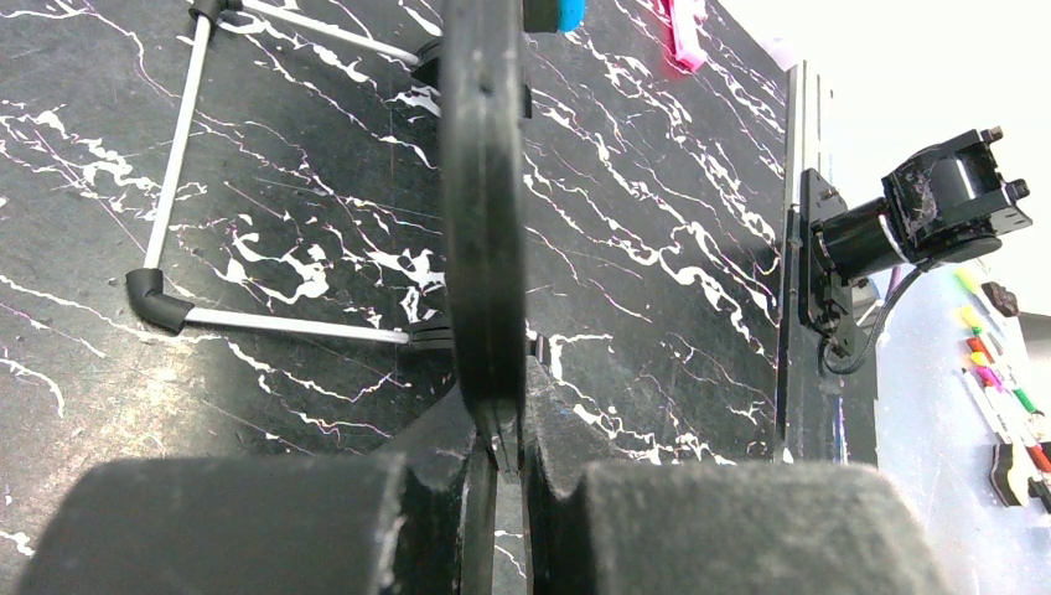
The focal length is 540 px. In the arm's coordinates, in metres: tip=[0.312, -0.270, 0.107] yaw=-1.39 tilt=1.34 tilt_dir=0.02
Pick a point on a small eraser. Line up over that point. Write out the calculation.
Small eraser: pixel (688, 42)
Going straight down, the gripper lands at: (379, 425)
Error right in the image ~ 0.241 m
Error up in the image ~ 0.369 m
Image right, in the arm's axes = (cos(yaw), sin(yaw)) = (cos(-1.39), sin(-1.39)) = (0.180, -0.984)
Image up, in the arm's axes = (-sin(yaw), cos(yaw)) = (0.984, 0.180)
Move = error right * image right + error up * image up = 0.241 * (0.180, -0.984) + 0.369 * (0.984, 0.180) = (0.406, -0.171) m
New position = tip + move = (0.312, -0.270) + (0.406, -0.171) = (0.718, -0.441) m
Distance to move = sqrt(0.406**2 + (-0.171)**2) = 0.441 m
Already lined up (within 0.02 m)? 0.441 >= 0.02, so no
